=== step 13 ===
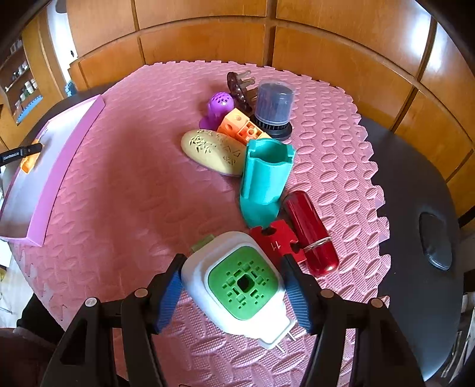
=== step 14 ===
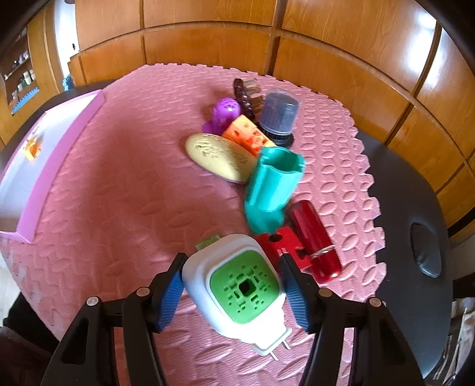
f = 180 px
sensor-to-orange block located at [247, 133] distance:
7 in
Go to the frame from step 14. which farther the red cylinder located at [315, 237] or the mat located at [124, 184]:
The mat
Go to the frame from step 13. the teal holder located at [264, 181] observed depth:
5 in
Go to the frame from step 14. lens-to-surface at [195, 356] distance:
4 in
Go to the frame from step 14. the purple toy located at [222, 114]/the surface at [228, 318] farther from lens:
The purple toy located at [222, 114]
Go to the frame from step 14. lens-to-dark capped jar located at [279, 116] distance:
7 in
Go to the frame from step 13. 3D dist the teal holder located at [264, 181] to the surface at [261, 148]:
1 in
